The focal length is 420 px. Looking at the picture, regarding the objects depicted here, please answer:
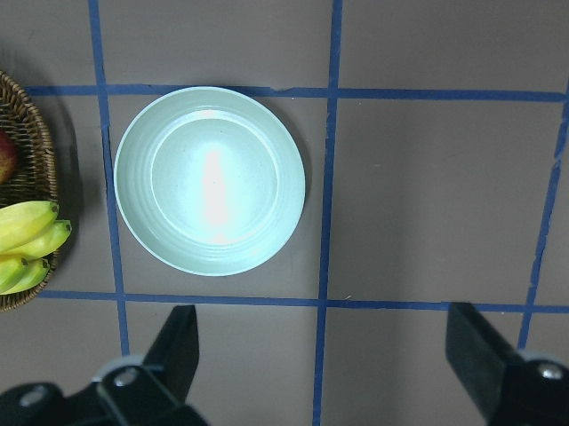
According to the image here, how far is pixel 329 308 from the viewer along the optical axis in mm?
489

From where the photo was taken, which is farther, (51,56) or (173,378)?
(51,56)

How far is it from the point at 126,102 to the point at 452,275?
15.86 inches

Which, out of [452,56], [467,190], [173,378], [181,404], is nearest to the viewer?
[181,404]

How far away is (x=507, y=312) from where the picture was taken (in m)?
0.484

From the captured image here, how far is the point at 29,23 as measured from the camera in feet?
1.356

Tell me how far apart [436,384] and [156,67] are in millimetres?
489

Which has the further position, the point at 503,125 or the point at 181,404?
the point at 503,125

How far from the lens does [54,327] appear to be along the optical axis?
0.507m

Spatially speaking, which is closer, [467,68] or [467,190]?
[467,68]

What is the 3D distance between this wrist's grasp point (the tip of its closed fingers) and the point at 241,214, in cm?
30.4

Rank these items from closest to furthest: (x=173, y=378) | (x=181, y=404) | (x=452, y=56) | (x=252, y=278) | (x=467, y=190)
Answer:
(x=181, y=404) → (x=173, y=378) → (x=452, y=56) → (x=467, y=190) → (x=252, y=278)

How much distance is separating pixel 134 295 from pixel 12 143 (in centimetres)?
20.8

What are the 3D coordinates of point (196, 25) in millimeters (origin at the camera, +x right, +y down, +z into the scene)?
(-93, -184, 409)

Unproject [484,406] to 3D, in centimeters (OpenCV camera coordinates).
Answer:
(5.4, 5.5, 11.7)

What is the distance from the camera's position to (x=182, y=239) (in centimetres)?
45.9

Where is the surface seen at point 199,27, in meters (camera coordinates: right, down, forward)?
(-0.091, -0.182, 0.410)

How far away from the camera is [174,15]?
0.407 metres

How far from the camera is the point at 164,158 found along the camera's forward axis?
1.437 feet

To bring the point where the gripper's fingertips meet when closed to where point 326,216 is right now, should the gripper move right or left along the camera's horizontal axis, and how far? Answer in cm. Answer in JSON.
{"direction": "right", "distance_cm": 2.7}

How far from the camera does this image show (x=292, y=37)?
0.410m

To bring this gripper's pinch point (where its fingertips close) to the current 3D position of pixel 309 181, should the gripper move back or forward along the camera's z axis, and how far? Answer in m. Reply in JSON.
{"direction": "forward", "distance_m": 0.289}

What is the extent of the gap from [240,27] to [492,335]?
14.85 inches

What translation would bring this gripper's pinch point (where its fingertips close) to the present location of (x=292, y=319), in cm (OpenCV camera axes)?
(-1.0, 9.0, 33.5)

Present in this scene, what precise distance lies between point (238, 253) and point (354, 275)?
13.4 centimetres

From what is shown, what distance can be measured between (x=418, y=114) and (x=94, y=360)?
1.579ft

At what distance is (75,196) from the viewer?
46.0 centimetres
